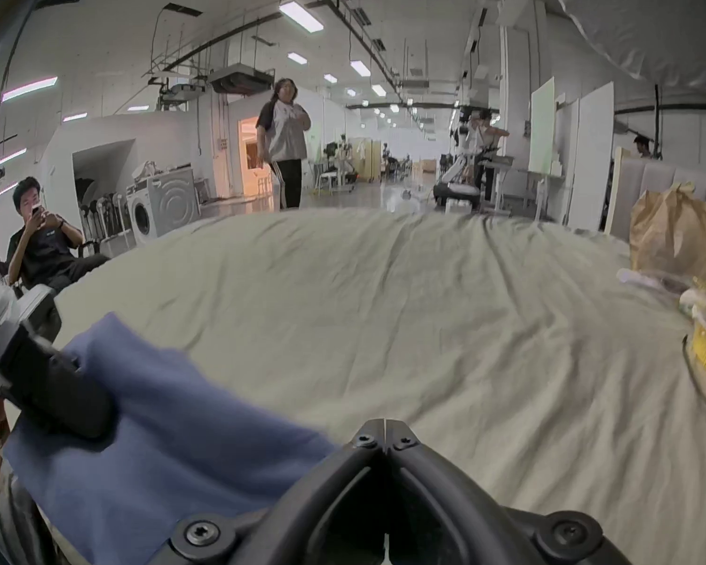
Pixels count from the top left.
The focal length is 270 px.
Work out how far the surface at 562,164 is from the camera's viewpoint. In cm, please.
266.5 cm
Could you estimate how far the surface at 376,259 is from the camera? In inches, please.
19.8 in
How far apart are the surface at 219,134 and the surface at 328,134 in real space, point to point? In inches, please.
121.8 in
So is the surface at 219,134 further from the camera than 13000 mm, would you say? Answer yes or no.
No
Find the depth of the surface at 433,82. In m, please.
5.768 m
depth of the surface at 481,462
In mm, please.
145 mm
